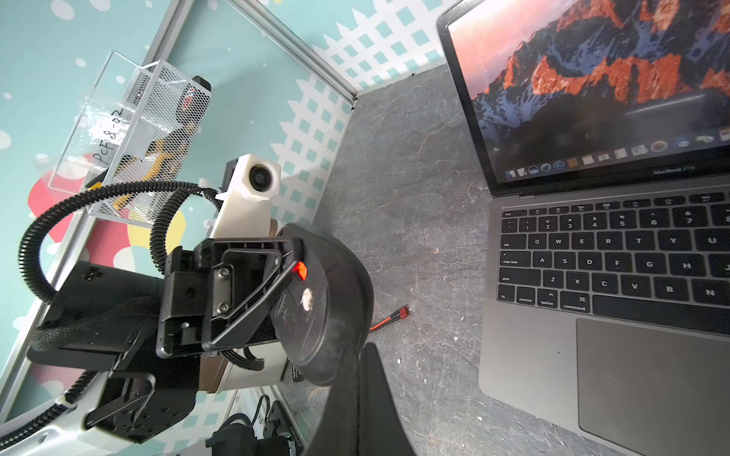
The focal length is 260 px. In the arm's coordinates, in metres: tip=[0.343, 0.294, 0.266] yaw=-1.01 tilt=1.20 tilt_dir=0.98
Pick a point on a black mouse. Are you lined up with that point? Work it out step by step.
Black mouse: at (328, 300)
Spot straight below the gripper: (551, 382)
Error right in the picture ~ -0.012 m
Error up in the picture ~ 0.024 m
Picture right, in the arm's axes = (cos(yaw), sin(yaw)) = (cos(-1.01), sin(-1.01)) = (0.532, -0.847)
Picture up, in the arm's axes = (-sin(yaw), cos(yaw)) = (0.847, 0.532)
Move = error right * picture right + error up * picture up = -0.012 * (0.532, -0.847) + 0.024 * (0.847, 0.532) = (0.014, 0.023) m
New position = tip + move = (0.343, 0.294) + (0.014, 0.023) = (0.357, 0.317) m
Distance to move = sqrt(0.014**2 + 0.023**2) = 0.027 m
Lined up (within 0.02 m)? 0.027 >= 0.02, so no
